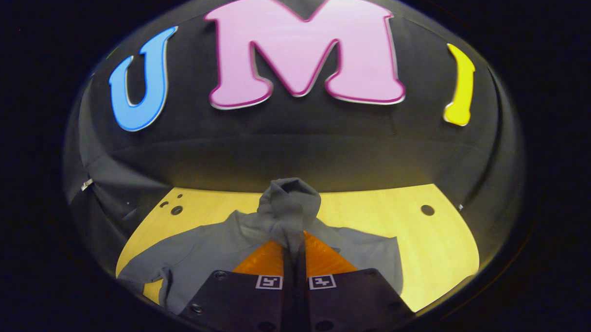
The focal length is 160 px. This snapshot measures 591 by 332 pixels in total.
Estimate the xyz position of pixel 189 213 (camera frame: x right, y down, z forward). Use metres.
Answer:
(-0.349, 0.179, 0.406)

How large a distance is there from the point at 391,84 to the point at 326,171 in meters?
0.286

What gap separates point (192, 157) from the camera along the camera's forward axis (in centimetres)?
35.7

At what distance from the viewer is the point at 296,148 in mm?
340

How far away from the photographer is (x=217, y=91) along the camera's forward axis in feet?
0.759

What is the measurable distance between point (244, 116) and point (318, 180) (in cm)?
27.2

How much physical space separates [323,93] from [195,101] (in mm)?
253

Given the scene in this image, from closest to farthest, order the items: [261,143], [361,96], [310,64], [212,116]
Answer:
[310,64] → [361,96] → [212,116] → [261,143]

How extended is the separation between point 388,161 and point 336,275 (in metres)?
0.397

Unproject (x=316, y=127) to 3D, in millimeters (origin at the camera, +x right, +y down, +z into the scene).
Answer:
(41, -86, 299)

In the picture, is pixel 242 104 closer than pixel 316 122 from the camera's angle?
Yes

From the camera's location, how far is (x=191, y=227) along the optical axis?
0.353 m

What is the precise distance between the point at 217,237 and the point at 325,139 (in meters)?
0.383

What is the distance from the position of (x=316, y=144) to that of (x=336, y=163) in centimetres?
8.7

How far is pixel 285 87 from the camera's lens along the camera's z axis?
0.235 meters

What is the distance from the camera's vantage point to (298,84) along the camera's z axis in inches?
9.05

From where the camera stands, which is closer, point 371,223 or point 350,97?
point 350,97

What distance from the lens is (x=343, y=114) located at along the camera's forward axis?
27.5 centimetres

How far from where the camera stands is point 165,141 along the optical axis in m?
0.306

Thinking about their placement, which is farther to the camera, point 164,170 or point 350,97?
point 164,170

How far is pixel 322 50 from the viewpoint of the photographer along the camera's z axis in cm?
18.3

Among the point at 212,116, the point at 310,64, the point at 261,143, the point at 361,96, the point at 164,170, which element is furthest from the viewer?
the point at 164,170

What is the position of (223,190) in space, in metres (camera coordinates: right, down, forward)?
(-0.251, 0.099, 0.496)
